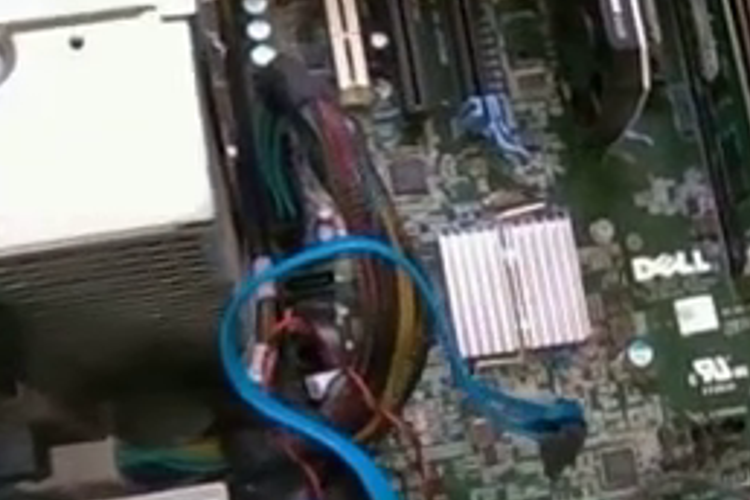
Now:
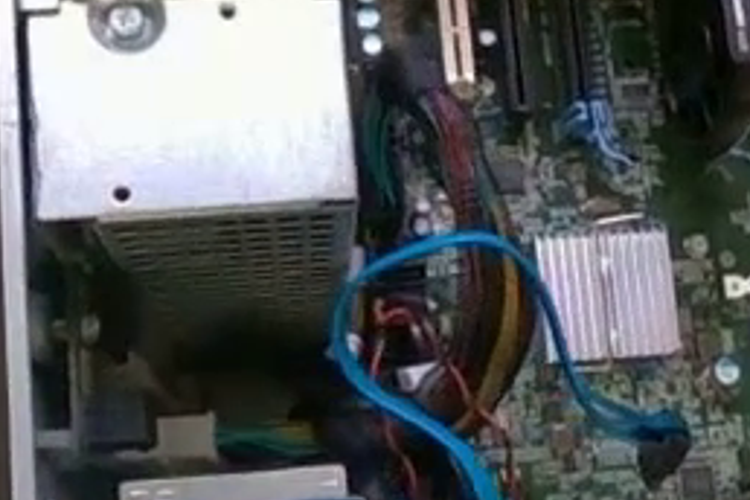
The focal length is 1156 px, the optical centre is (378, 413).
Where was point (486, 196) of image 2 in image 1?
[375, 200]
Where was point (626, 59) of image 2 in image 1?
[521, 51]
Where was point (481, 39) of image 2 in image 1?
[373, 42]
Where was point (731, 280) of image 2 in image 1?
[639, 263]
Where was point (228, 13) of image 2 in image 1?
[77, 44]
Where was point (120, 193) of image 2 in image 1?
out of view
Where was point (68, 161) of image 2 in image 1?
out of view
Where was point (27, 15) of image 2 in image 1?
out of view
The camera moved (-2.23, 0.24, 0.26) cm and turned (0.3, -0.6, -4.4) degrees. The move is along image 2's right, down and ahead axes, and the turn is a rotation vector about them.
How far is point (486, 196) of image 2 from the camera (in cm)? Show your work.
In image 1: (375, 200)
Lens distortion: small
With the camera's turn undone = (375, 200) rotated by (-0.3, 0.6, 4.4) degrees = (403, 207)
Shift in x = 403 − 486 = -83 px
Pixels from centre = 403 − 378 = 25 px
Depth = (focal length × move right − pixels from centre × move ahead) ÷ shift = (1156 × (-2.23) − 25 × 0.26) ÷ (-83) = (-2577.88 − 6.5) ÷ (-83) = -2584.38 ÷ (-83) = 31.1 cm
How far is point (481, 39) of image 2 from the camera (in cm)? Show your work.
In image 1: (373, 42)
Lens distortion: small
With the camera's turn undone = (373, 42) rotated by (-0.3, 0.6, 4.4) degrees = (413, 50)
Shift in x = 413 − 481 = -68 px
Pixels from centre = 413 − 378 = 35 px
Depth = (focal length × move right − pixels from centre × move ahead) ÷ shift = (1156 × (-2.23) − 35 × 0.26) ÷ (-68) = (-2577.88 − 9.1) ÷ (-68) = -2586.98 ÷ (-68) = 38.0 cm
